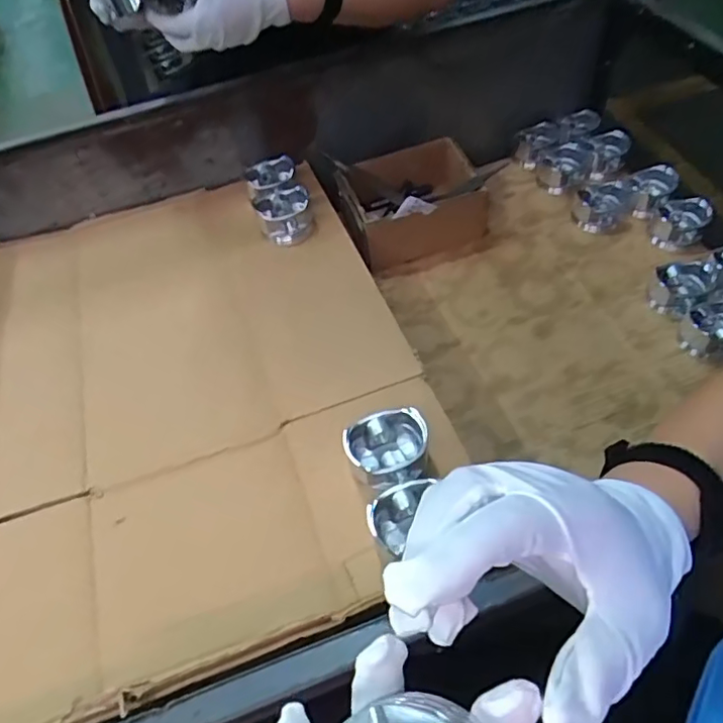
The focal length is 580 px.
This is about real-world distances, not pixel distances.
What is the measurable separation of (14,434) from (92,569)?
185 millimetres

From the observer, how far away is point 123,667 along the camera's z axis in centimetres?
46.5

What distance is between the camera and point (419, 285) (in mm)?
836

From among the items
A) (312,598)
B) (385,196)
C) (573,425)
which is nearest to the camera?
(312,598)

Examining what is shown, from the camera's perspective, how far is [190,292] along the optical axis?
2.471ft

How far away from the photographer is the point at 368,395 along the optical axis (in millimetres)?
618

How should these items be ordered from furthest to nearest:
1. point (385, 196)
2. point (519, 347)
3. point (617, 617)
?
point (385, 196), point (519, 347), point (617, 617)

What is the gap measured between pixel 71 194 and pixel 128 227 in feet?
0.295

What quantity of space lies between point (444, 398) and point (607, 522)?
0.503 m

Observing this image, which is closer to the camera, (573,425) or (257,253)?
(573,425)

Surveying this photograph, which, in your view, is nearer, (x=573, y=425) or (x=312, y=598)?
(x=312, y=598)

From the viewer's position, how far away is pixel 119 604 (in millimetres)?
500

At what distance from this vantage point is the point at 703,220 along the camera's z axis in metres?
0.830

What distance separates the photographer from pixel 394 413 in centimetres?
54.7

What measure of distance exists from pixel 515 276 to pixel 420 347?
184 mm

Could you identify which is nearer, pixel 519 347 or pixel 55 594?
pixel 55 594

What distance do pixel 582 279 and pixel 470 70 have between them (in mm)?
339

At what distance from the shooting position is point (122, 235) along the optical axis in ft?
2.621

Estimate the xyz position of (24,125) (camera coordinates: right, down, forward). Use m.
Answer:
(-0.969, -0.678, 1.661)

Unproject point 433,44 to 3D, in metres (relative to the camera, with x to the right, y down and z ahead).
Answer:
(0.096, -0.422, 0.770)

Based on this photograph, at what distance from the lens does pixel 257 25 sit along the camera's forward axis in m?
0.660

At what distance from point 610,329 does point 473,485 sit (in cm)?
63.1

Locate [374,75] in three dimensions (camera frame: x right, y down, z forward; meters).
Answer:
(0.017, -0.397, 0.800)
